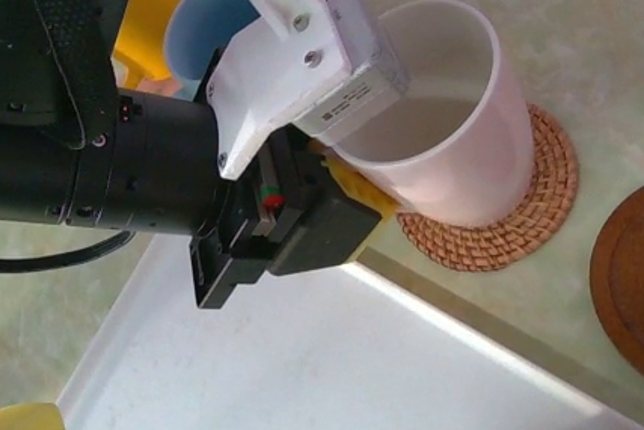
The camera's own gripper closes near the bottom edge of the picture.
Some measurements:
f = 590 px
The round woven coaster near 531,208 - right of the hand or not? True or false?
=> true
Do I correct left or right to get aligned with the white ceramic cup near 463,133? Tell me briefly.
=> For the white ceramic cup near 463,133, it's right.
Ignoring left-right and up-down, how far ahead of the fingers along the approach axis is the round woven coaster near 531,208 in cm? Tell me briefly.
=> That'd be 21.7 centimetres.
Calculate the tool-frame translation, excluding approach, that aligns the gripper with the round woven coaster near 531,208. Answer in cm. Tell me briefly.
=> It's 9.9 centimetres to the right and 6.9 centimetres down.
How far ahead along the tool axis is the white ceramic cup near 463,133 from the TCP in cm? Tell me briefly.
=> Looks like 13.9 centimetres.
